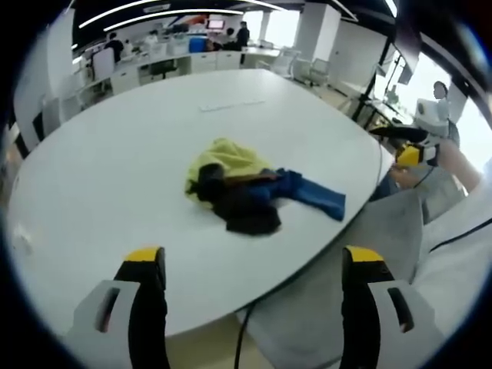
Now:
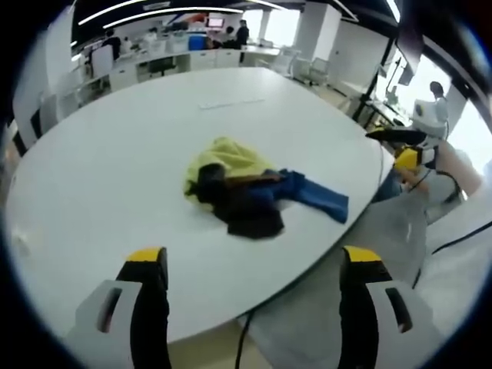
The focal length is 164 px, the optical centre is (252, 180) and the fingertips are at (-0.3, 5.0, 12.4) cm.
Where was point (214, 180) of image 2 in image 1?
[213, 179]
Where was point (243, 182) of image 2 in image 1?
[241, 181]
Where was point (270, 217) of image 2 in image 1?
[267, 215]
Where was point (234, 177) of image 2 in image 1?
[232, 176]
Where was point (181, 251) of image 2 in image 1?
[180, 250]
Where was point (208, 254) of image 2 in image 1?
[207, 251]
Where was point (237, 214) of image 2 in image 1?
[235, 211]
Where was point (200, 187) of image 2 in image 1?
[200, 186]
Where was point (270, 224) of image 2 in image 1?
[268, 221]
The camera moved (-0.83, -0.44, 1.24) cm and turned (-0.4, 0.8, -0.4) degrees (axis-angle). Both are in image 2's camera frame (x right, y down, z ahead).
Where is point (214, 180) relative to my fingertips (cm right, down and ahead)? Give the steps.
Match in image 1: (213, 179)
Lens distortion: small
With the camera's turn undone = (213, 179) rotated by (0.4, -0.8, 0.4) degrees = (211, 178)
Shift in x = 211 − 214 = -3 px, too small to triangulate
Estimated depth ≈ 25.0 cm
Right of the camera ≈ -6.0 cm
Down from the camera ≈ 0.1 cm
Offset = (right, down, depth) − fingertips = (-6.0, 0.1, 25.0) − (-0.3, 5.0, 12.4) = (-5.7, -4.9, 12.6) cm
Between the fingers? no
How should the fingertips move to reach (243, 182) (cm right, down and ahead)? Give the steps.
Match in image 1: (241, 181)
Lens distortion: small
With the camera's turn undone = (241, 181) rotated by (0.4, -0.8, 0.4) degrees = (239, 180)
Shift in x = 239 − 243 = -4 px, too small to triangulate
Estimated depth ≈ 30.2 cm
Right of the camera = (x − centre x) × depth / focal length = (243 − 252) × 30.2 / 164 = -1.7 cm
Down from the camera = (y − centre y) × depth / focal length = (182 − 180) × 30.2 / 164 = 0.4 cm
Offset = (right, down, depth) − fingertips = (-1.7, 0.4, 30.2) − (-0.3, 5.0, 12.4) = (-1.4, -4.6, 17.8) cm
Between the fingers? no
